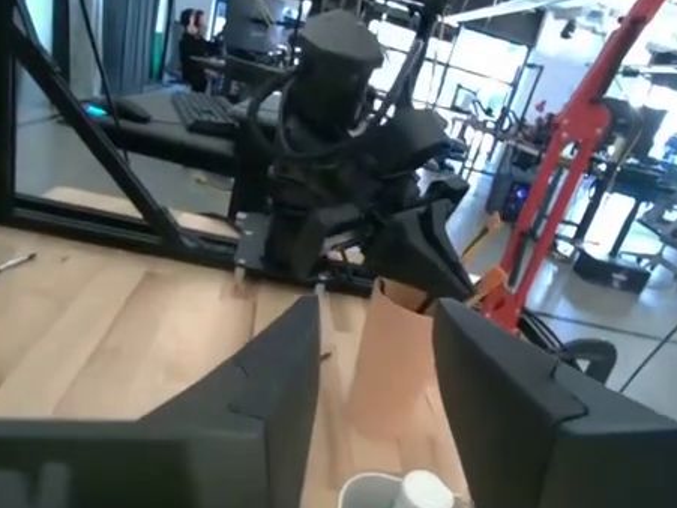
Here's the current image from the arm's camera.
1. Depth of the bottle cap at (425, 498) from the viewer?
23.8 centimeters
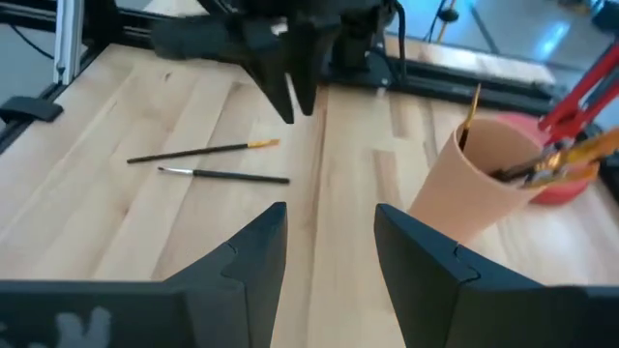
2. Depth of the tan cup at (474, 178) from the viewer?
22.0 centimeters
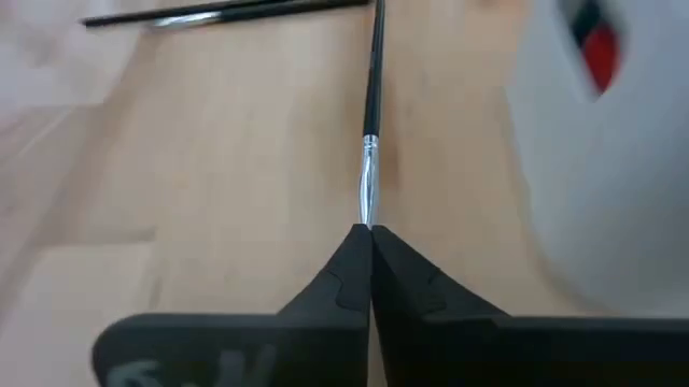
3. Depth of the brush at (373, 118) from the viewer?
15.5 centimeters
